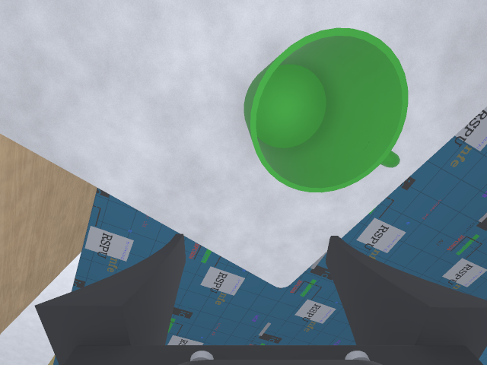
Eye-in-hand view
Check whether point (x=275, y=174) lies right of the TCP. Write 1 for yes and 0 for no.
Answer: 1
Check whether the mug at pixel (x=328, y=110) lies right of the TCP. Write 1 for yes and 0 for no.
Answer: 1
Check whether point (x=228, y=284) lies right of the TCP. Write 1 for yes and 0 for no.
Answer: 0
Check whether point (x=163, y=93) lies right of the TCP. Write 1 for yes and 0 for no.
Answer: 0
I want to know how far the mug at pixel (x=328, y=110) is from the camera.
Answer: 7.9 inches
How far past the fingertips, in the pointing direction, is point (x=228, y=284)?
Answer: 5.7 inches
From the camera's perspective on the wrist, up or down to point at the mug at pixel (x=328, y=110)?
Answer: up
